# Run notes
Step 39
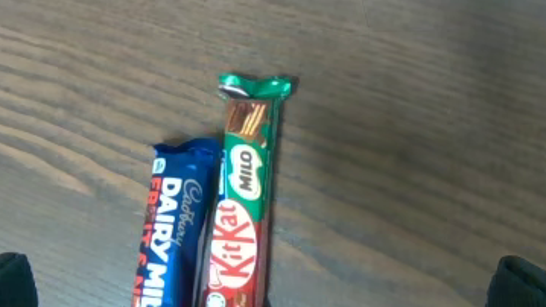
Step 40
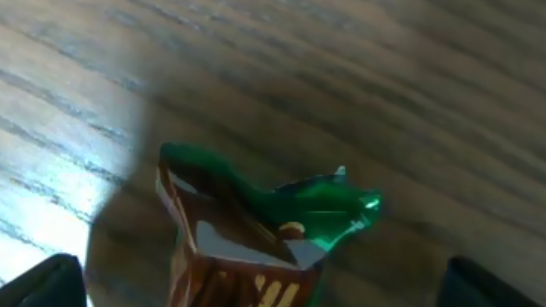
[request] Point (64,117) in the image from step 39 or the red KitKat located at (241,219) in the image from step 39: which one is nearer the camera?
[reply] red KitKat located at (241,219) in the image from step 39
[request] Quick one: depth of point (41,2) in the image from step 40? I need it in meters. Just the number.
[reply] 0.094
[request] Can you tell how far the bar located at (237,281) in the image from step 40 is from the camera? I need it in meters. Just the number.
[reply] 0.080
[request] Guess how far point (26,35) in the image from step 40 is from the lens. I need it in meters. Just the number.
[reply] 0.095
